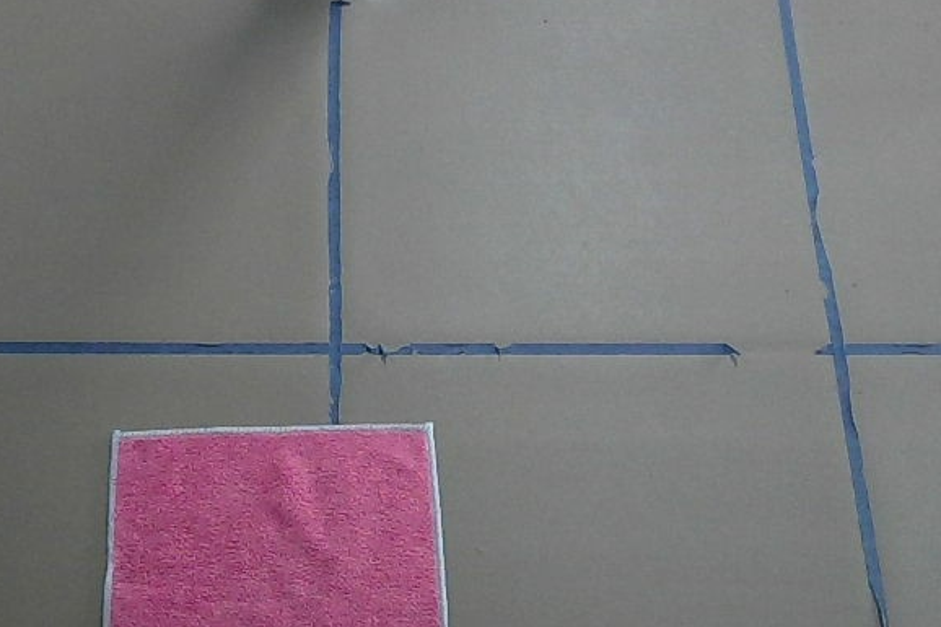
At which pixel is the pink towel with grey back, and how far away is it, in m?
(266, 587), 0.825 m
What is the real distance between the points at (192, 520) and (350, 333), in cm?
19.6
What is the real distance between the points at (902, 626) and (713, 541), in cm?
14.4
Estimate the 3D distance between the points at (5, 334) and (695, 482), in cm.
54.8
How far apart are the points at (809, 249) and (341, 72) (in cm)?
42.3
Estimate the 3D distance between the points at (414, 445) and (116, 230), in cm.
30.8
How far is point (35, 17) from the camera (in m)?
1.013
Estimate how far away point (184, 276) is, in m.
0.921
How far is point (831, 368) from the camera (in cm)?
89.3
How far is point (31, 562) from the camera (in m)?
0.830
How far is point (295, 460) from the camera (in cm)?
85.8
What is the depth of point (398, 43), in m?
1.005
